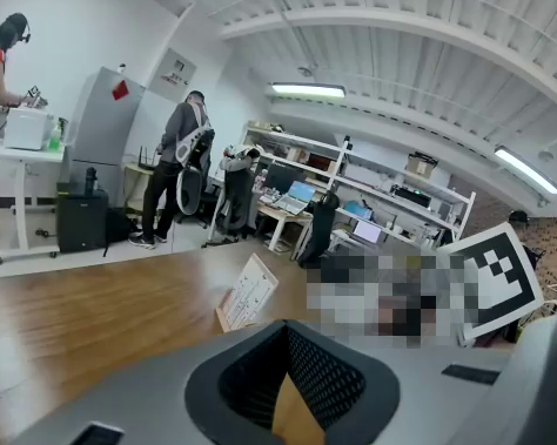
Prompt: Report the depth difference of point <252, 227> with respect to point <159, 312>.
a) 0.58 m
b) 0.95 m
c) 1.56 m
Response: c)

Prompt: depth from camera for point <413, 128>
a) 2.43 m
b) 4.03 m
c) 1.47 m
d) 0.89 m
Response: a)

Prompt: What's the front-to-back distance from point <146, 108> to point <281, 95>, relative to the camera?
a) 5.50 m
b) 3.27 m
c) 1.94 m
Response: c)

